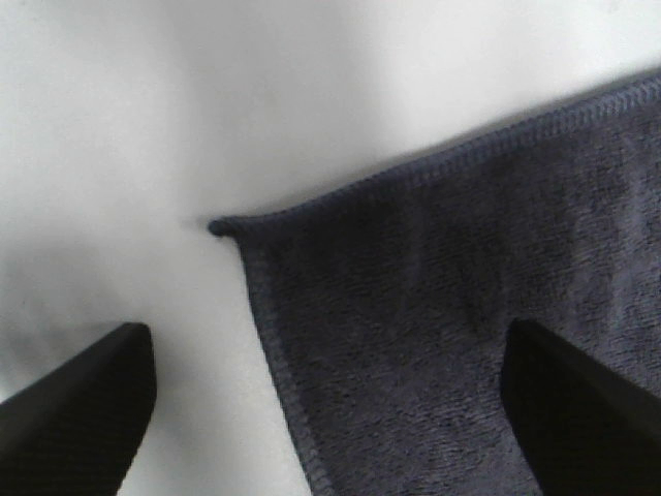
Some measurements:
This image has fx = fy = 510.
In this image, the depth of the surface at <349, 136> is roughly 4.6 in.
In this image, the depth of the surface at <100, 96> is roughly 4.2 in.
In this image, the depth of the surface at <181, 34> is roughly 4.2 in.
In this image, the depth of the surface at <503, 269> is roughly 5.3 in.
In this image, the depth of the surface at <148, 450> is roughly 5.0 in.
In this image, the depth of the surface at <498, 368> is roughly 5.6 in.
